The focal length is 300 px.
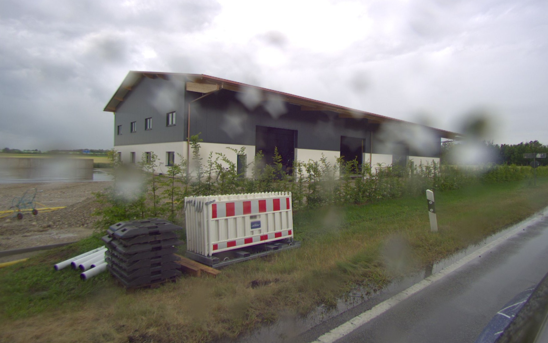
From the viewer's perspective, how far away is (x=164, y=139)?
88.9 feet

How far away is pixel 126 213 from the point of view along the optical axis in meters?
6.50

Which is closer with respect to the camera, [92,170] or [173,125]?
[173,125]

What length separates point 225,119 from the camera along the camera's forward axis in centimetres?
2677

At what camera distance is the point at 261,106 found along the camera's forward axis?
29509 mm

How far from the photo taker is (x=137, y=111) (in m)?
32.6

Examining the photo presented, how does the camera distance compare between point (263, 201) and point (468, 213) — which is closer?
point (263, 201)

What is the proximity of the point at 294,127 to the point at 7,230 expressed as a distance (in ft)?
88.4

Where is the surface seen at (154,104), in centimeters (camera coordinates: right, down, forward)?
(-1187, -640, 2916)

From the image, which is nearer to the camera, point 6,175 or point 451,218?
point 451,218

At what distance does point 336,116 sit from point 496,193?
22.1 m

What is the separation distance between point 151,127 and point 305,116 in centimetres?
1648

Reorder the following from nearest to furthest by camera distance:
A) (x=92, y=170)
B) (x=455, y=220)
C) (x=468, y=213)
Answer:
(x=455, y=220), (x=468, y=213), (x=92, y=170)

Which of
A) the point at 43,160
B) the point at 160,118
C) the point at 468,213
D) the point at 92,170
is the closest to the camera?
the point at 468,213

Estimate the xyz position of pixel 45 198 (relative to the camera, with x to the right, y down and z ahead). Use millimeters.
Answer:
(-10016, 1151, 12903)

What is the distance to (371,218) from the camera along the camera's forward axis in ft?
33.2

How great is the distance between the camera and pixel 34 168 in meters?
35.6

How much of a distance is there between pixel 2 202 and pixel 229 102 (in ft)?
59.3

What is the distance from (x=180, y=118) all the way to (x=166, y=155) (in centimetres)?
420

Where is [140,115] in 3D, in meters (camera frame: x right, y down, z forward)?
(-14.67, -5.88, 32.28)

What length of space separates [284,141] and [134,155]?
33.9 metres

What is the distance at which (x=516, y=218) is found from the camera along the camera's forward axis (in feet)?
27.1

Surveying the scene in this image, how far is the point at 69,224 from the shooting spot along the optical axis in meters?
8.83
